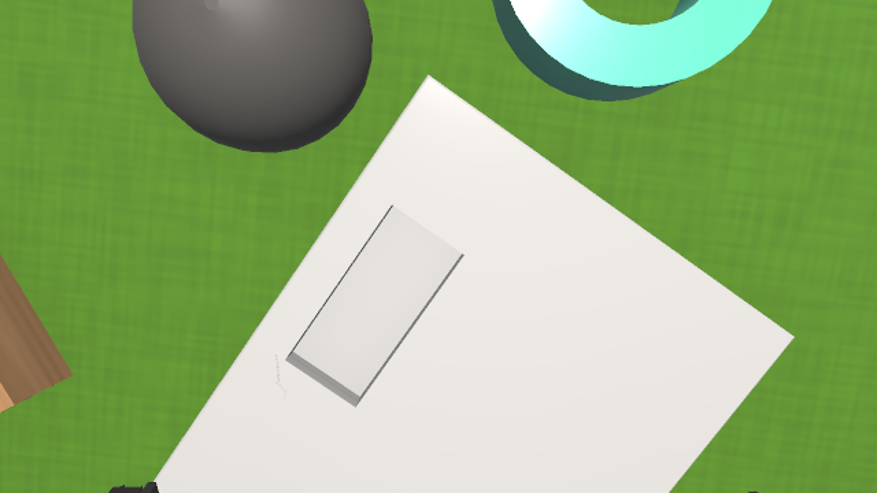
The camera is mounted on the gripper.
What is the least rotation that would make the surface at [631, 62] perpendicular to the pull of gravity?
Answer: approximately 0°
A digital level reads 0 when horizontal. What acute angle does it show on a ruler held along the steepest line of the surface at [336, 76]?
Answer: approximately 63°
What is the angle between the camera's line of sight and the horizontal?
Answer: approximately 83°
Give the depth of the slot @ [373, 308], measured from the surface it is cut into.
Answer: approximately 6 millimeters
